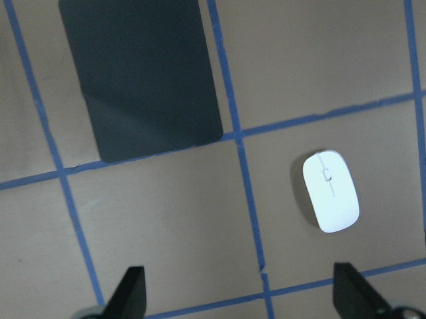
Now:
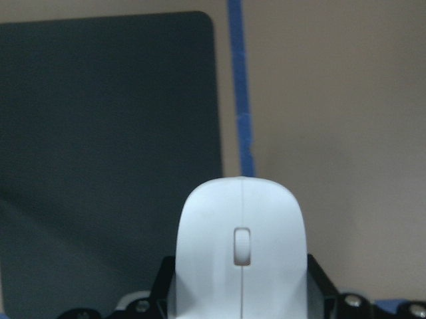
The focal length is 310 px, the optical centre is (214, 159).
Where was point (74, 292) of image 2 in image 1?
[140, 145]
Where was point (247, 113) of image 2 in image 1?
[218, 28]
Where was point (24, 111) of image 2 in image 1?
[92, 46]
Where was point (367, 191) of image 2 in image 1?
[290, 61]
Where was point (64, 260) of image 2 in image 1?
[131, 129]
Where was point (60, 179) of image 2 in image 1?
[121, 82]
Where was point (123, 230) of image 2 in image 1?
[161, 106]
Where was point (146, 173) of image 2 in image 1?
[168, 71]
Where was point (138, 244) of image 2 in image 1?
[171, 112]
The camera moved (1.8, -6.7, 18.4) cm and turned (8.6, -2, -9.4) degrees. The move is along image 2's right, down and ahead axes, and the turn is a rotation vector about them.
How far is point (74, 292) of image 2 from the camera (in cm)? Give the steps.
In image 1: (140, 145)
Lens distortion: small
Without the rotation = (140, 145) rotated by (-8.6, 2, 9.4) degrees = (151, 180)
Shift in y = 180 - 292 = -112 px
Pixels from centre = 180 - 159 = 21 px
Depth = (focal length * move down - pixels from centre * move ahead) / shift = (310 * (-6.7) - 21 * 18.4) / (-112) = (-2077 - 386.4) / (-112) = -2463.4 / (-112) = 22.0 cm
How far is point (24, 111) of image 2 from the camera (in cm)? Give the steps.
In image 1: (92, 46)
Lens distortion: small
Without the rotation = (92, 46) rotated by (-8.6, 2, 9.4) degrees = (125, 81)
Shift in x = 125 - 24 = 101 px
Pixels from centre = 125 - 214 = -89 px
Depth = (focal length * move right - pixels from centre * move ahead) / shift = (310 * 1.8 - (-89) * 18.4) / 101 = (558 - (-1637.6)) / 101 = 2195.6 / 101 = 21.7 cm
